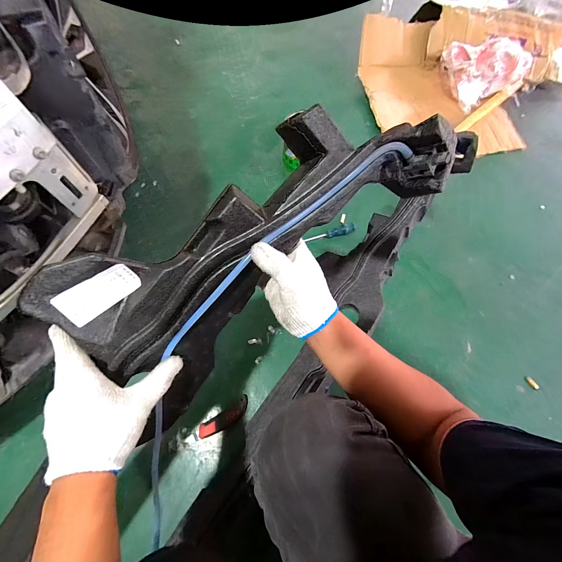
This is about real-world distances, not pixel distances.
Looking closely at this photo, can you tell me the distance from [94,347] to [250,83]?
123.6 centimetres

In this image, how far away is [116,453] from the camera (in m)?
0.264

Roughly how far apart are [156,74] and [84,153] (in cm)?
88.3

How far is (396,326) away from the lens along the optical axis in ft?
2.449

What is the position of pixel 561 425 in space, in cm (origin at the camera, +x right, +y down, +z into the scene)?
(69.5, 35.8, 64.1)

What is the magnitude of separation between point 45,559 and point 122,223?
60.0 cm

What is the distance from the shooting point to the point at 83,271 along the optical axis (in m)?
0.274

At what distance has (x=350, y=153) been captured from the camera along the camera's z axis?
28.3cm

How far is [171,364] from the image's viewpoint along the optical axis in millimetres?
323

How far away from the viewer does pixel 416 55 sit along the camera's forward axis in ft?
3.539

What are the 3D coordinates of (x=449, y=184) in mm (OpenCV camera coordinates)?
(626, -358, 963)

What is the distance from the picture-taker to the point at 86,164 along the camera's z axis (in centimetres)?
56.2

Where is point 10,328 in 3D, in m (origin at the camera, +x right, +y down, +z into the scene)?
(-0.543, 0.096, 0.519)

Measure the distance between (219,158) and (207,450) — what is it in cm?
91.3

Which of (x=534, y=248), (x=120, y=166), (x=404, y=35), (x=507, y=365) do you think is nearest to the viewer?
(x=120, y=166)

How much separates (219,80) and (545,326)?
4.856 ft

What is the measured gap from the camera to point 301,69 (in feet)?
3.727

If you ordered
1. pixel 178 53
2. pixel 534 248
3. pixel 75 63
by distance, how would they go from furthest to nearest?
pixel 178 53, pixel 534 248, pixel 75 63

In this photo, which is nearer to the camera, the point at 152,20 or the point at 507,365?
the point at 507,365

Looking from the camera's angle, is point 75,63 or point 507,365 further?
point 507,365

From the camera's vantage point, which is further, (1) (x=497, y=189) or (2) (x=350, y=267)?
(1) (x=497, y=189)

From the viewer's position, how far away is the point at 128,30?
1215mm

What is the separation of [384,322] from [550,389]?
1.453 feet
